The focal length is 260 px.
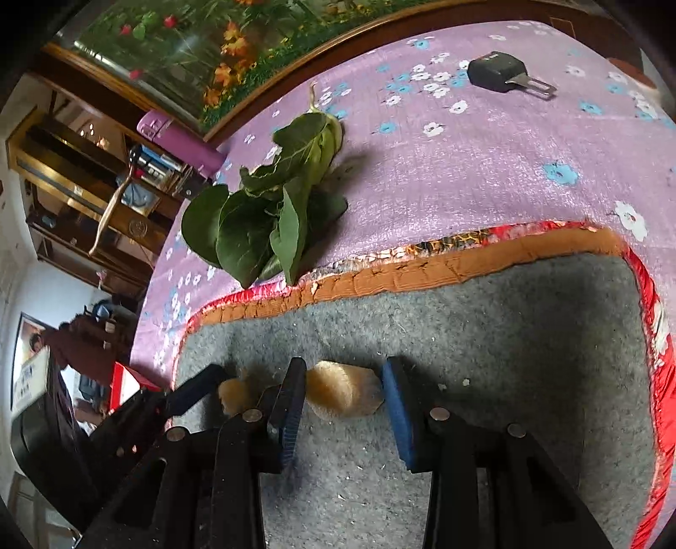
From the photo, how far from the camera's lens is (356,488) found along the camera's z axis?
109 millimetres

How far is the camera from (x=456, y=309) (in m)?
0.112

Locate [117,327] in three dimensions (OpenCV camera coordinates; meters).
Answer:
(-2.668, 0.317, 2.259)

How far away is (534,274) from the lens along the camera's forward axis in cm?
9.1

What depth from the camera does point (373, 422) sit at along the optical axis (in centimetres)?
11.9

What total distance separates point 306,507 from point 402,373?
0.341ft

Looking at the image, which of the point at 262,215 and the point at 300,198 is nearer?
the point at 300,198

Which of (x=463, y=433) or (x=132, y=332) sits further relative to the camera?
(x=132, y=332)

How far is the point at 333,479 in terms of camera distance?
4.62 inches

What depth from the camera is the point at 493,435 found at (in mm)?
69

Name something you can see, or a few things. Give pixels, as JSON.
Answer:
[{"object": "leafy greens", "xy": [271, 206]}, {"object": "black key fob", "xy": [497, 72]}]

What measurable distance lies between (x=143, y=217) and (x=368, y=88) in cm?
110.5

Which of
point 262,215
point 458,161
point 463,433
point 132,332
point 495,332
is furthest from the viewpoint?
point 132,332

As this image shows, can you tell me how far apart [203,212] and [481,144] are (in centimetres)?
21.6

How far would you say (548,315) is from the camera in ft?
0.281

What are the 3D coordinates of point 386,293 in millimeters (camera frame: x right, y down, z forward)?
(24, -4, 134)

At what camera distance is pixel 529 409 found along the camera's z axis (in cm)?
8.0

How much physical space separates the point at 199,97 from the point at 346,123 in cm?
133.0
